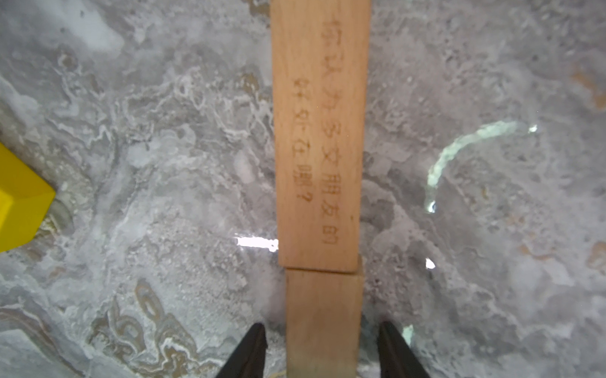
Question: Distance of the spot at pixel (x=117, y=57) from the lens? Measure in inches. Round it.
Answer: 4 inches.

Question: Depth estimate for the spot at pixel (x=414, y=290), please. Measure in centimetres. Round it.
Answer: 9 centimetres.

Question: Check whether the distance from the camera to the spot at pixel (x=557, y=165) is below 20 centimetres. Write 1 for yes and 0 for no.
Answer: 1

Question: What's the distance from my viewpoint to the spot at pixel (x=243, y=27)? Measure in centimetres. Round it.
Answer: 8 centimetres.

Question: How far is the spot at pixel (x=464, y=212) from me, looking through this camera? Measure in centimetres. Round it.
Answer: 8 centimetres.

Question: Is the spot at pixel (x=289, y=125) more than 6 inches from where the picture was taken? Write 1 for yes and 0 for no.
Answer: 0

